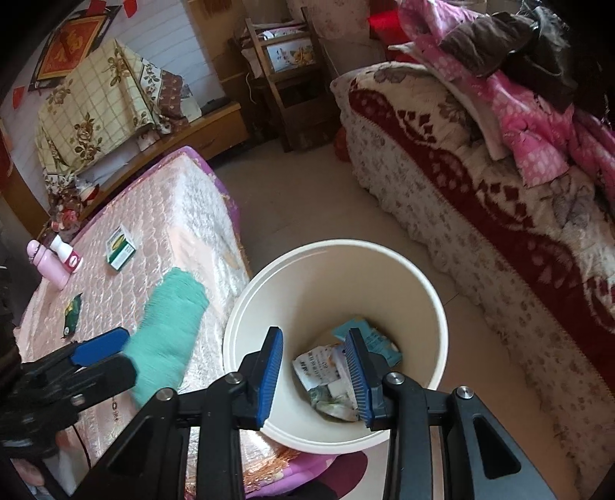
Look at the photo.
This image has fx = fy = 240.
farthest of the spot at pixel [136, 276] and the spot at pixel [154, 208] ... the spot at pixel [154, 208]
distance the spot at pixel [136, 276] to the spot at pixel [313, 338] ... 34.3 cm
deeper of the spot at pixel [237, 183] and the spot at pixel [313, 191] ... the spot at pixel [237, 183]
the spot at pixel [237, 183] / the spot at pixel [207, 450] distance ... 137.7 cm
